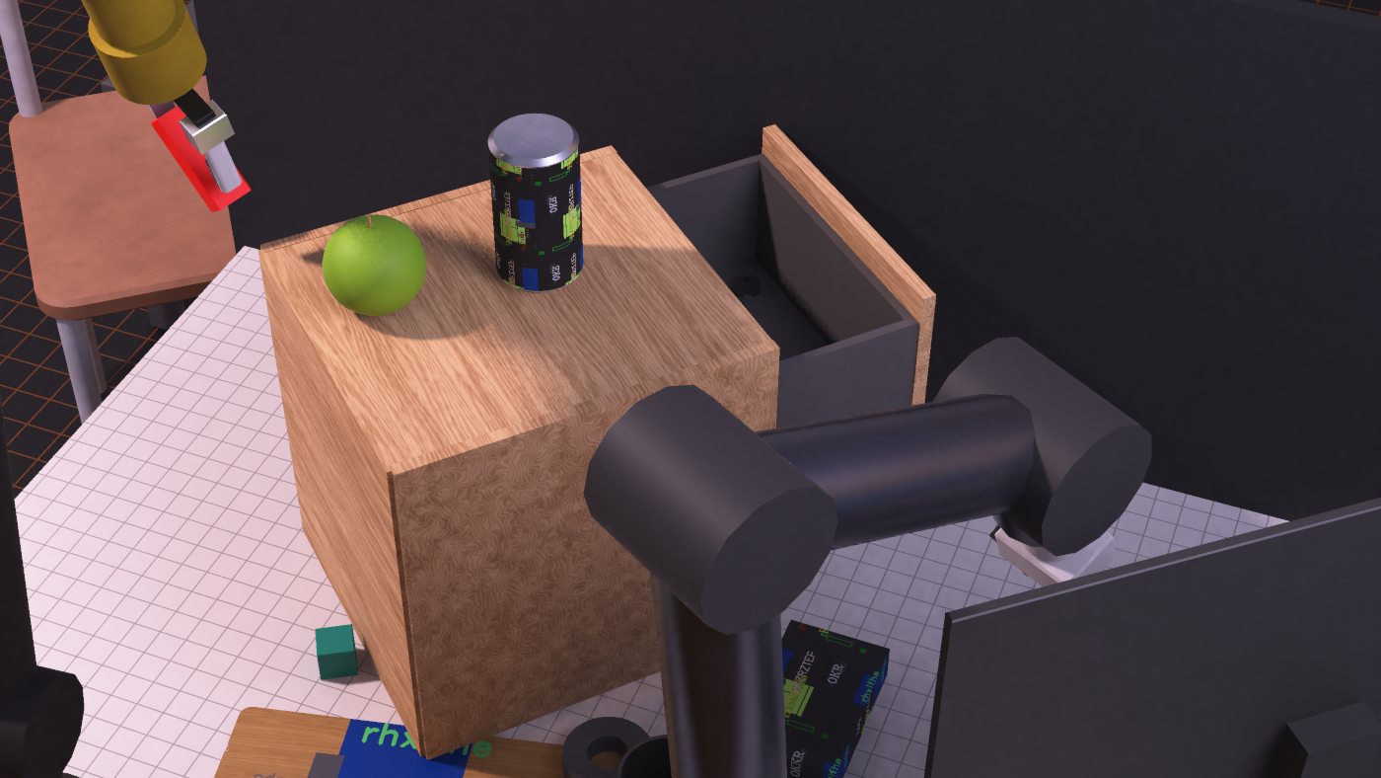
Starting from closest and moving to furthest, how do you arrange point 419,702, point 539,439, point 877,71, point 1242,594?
point 1242,594
point 539,439
point 419,702
point 877,71

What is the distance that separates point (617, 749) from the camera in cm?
163.9

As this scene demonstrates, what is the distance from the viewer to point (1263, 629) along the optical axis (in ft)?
4.061

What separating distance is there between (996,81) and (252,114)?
737 millimetres

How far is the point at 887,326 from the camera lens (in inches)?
63.61

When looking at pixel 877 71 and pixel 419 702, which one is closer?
pixel 419 702

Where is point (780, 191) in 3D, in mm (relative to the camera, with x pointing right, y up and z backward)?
(75, 165, -1757)

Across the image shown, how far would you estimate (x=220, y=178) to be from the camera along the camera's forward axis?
1.558 meters

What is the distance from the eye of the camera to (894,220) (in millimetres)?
1797

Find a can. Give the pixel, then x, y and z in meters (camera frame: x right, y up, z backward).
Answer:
(537,201), at (-0.111, 0.135, -1.522)

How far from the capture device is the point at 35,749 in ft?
4.697

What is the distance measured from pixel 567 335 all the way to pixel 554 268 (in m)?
0.055

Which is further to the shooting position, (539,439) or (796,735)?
(796,735)

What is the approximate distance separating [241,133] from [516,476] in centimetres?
68.9

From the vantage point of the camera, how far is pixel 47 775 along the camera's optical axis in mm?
1457

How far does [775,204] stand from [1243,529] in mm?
497

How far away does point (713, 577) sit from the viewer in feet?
3.527

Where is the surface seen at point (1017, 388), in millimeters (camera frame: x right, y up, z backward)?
(194, 0, -1250)
